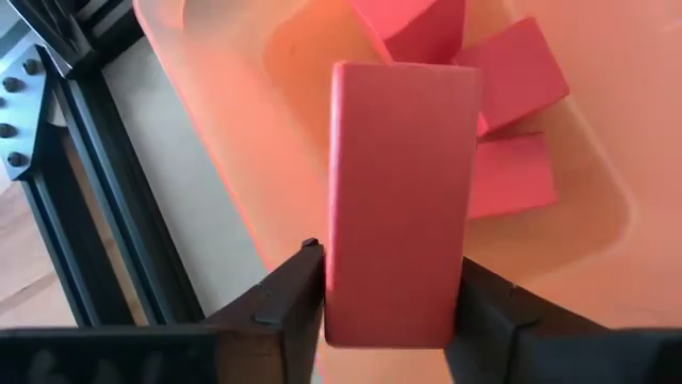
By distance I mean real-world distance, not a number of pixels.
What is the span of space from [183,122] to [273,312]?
172 millimetres

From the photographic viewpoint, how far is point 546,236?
0.486ft

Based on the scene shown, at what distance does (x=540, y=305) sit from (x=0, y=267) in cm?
34.2

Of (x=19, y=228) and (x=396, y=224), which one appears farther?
(x=19, y=228)

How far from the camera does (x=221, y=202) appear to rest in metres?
0.197

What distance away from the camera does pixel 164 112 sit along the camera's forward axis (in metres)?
0.205

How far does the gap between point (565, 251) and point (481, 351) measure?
0.102m

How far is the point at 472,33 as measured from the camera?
151 mm

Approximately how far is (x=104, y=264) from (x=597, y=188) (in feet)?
0.894

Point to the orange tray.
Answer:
(229, 160)

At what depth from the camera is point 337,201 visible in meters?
0.076

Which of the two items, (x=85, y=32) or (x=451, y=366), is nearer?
(x=451, y=366)

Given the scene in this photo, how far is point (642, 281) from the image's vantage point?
138 mm

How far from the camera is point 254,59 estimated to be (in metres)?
0.178

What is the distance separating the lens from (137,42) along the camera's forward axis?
0.207 metres

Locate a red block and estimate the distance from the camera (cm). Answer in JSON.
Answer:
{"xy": [400, 203], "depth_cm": 7.5}

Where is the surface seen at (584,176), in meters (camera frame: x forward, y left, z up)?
(0.142, -0.100, 0.008)

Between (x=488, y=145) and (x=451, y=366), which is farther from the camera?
(x=488, y=145)

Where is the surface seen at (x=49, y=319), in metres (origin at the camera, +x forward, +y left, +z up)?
(0.235, 0.203, -0.085)
